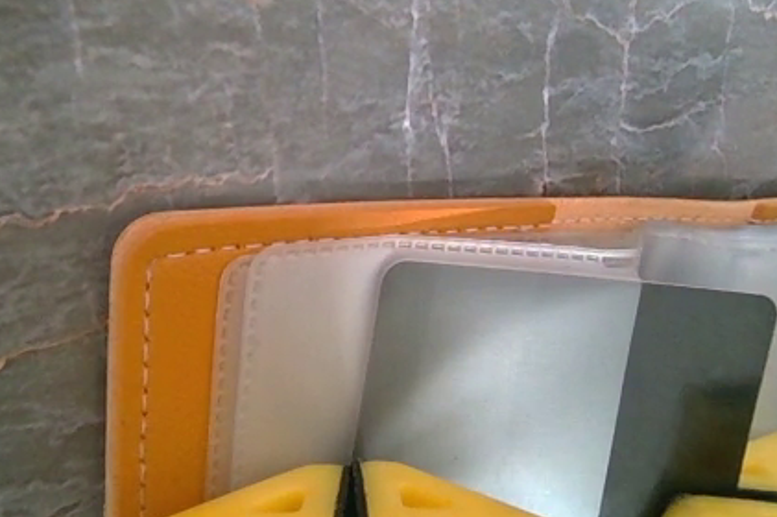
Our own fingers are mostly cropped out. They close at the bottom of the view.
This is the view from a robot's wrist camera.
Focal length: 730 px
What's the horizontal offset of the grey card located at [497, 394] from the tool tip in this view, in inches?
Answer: right by 0.8 in
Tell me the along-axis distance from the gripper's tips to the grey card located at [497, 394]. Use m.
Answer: 0.008 m
